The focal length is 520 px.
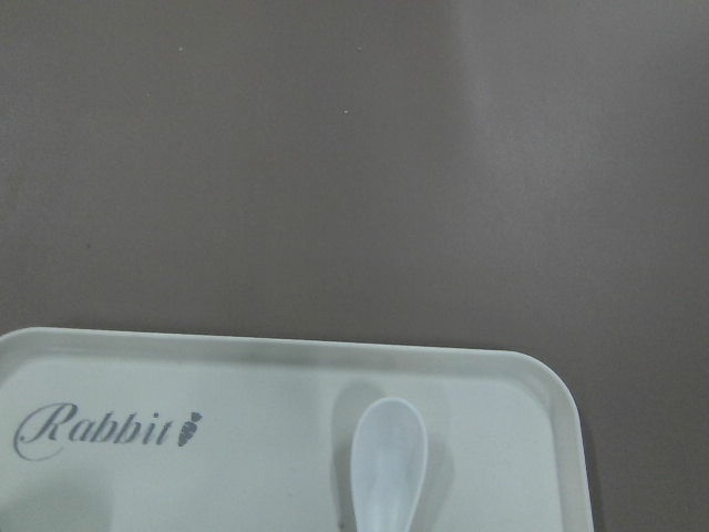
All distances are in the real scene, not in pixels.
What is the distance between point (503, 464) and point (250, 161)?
22.6 centimetres

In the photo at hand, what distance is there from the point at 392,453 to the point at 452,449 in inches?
1.21

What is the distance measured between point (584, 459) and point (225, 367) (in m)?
0.186

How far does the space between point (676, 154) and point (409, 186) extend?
18.7cm

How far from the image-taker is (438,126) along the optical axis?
1.126 feet

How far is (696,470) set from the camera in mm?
267

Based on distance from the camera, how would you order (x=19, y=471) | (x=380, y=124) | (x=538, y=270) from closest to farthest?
1. (x=19, y=471)
2. (x=538, y=270)
3. (x=380, y=124)

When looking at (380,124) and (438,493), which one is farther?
(380,124)

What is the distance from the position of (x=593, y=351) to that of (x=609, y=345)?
0.011 metres

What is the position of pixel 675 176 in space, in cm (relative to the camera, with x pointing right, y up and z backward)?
(21.2, 6.1, -34.0)

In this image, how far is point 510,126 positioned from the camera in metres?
0.347

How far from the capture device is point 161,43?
355mm

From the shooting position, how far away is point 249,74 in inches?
13.77

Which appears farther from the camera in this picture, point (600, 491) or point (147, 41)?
point (147, 41)

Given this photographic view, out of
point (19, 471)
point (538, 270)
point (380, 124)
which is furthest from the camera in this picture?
point (380, 124)

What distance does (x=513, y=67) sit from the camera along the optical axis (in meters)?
0.369

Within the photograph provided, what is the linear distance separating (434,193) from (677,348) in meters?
0.165

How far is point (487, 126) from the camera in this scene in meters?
0.346

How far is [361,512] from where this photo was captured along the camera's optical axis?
247mm

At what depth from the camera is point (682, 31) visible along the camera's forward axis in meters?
0.396

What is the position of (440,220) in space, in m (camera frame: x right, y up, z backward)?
(0.052, 0.030, -0.315)

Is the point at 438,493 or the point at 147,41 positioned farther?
the point at 147,41

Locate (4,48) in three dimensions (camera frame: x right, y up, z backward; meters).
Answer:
(-0.236, 0.149, -0.345)
